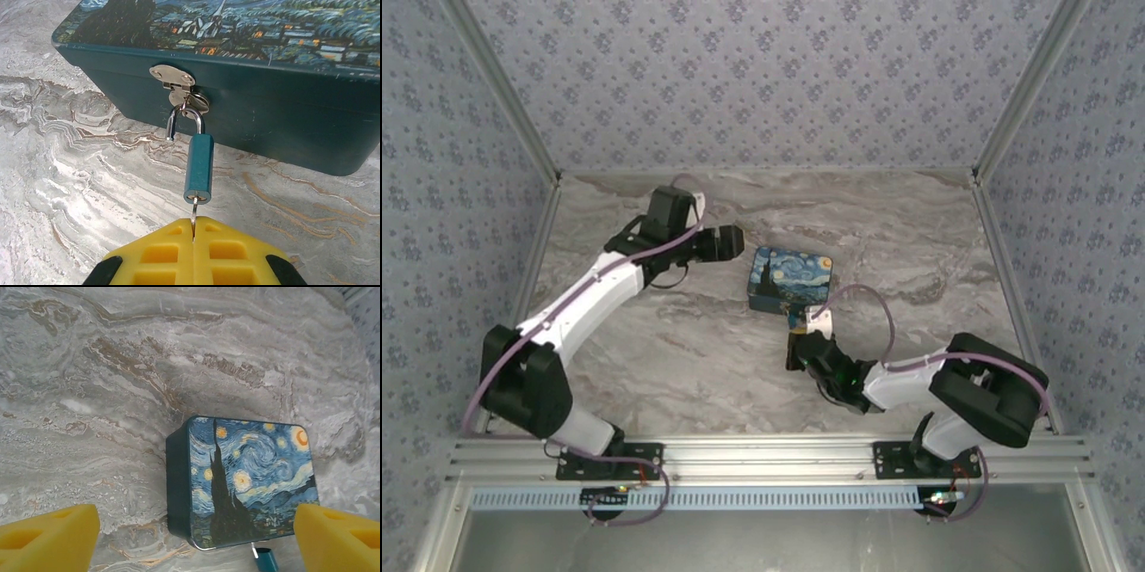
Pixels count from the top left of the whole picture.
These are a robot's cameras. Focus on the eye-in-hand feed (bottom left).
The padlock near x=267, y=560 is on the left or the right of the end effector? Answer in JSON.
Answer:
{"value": "right"}
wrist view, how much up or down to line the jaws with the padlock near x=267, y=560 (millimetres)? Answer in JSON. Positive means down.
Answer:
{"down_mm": 167}
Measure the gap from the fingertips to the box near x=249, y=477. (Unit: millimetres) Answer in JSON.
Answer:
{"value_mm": 168}
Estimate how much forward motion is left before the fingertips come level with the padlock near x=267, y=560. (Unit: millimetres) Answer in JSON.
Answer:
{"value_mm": 98}
